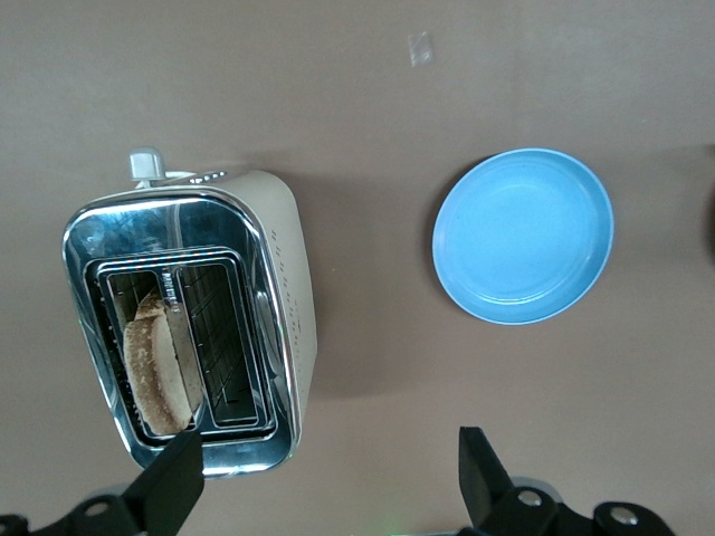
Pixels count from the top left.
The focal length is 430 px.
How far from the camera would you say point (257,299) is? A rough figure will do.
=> I'd estimate 13 in.
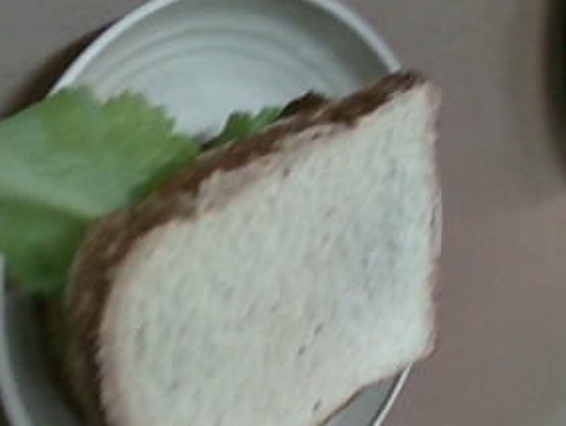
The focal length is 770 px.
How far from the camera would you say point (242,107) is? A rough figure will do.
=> I'd estimate 11 in.
